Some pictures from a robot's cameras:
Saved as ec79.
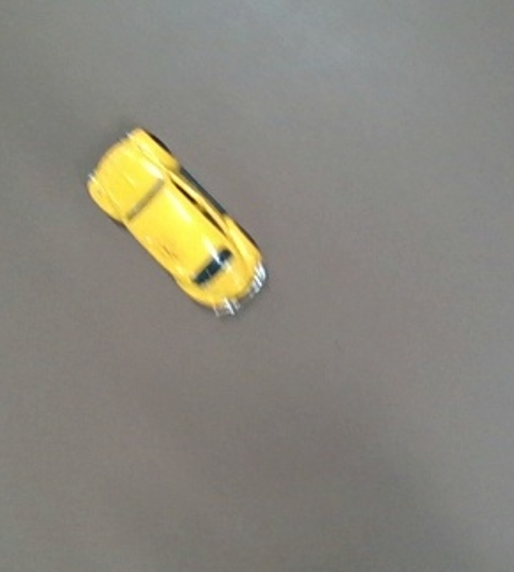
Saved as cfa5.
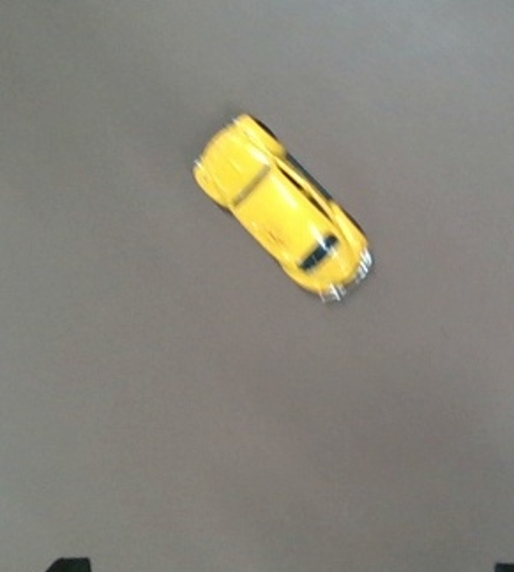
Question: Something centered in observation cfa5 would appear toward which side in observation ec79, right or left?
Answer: left

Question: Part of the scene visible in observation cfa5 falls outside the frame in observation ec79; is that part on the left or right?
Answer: left

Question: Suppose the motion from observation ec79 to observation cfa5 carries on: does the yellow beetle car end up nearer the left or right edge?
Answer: right

